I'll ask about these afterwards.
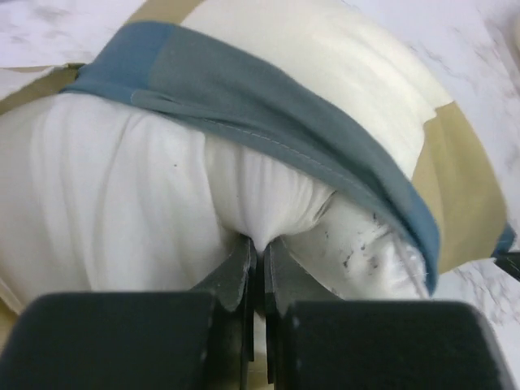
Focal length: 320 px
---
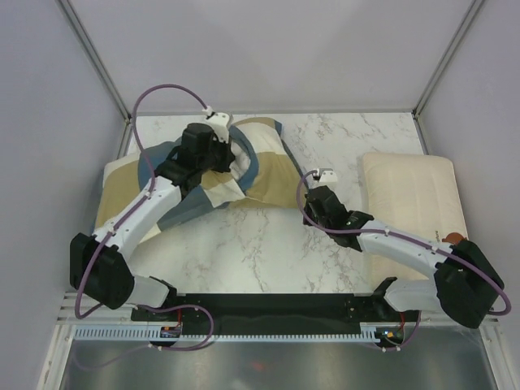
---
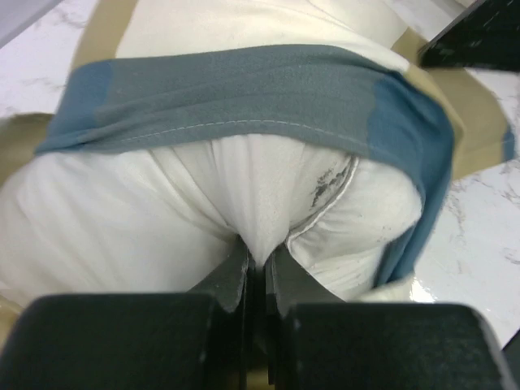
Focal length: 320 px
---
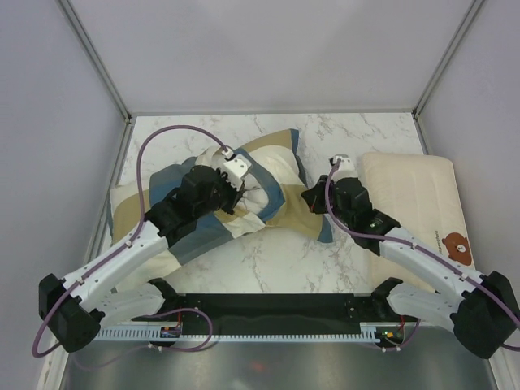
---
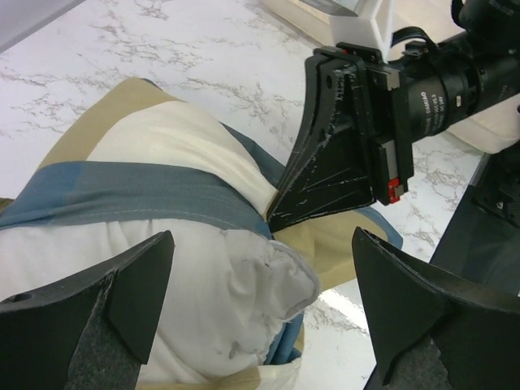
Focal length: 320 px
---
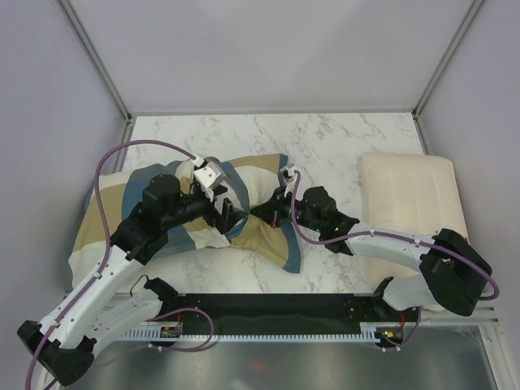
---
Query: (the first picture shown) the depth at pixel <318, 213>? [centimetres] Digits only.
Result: 13.3
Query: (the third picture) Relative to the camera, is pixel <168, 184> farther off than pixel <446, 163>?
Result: Nope.
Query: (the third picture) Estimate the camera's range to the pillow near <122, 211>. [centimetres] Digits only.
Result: 13.2
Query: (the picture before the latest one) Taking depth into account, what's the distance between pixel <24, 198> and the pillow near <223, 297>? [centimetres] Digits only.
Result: 14.7
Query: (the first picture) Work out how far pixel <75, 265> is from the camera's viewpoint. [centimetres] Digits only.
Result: 12.2
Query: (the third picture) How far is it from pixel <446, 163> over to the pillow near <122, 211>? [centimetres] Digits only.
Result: 15.7
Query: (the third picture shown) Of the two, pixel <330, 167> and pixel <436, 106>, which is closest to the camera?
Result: pixel <330, 167>
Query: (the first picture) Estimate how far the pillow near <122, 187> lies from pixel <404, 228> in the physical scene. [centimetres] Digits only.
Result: 11.6
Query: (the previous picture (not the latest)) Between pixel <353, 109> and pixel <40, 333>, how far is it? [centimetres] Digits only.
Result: 17.9
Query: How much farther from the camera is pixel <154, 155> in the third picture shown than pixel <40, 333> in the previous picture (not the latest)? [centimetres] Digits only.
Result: 6.8
